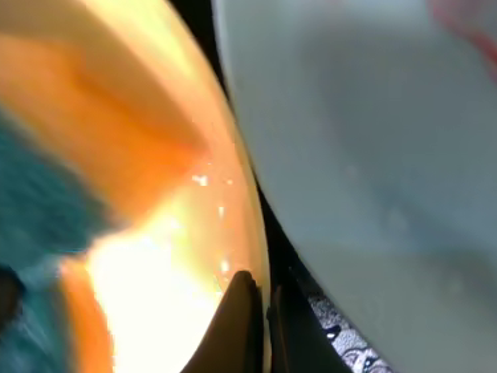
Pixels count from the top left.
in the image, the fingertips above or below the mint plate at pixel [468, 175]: Below
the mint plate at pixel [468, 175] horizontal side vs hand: Right
